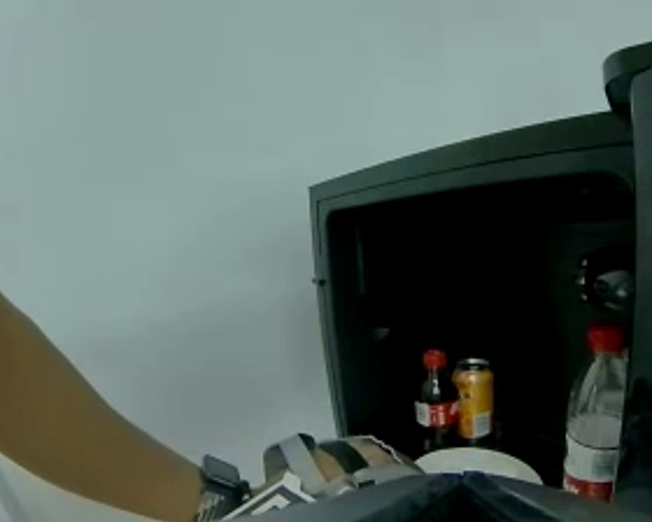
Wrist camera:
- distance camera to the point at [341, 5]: 75.4 cm.
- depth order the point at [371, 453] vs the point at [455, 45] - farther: The point at [455, 45].
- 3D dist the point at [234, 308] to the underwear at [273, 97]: Can't see any underwear.
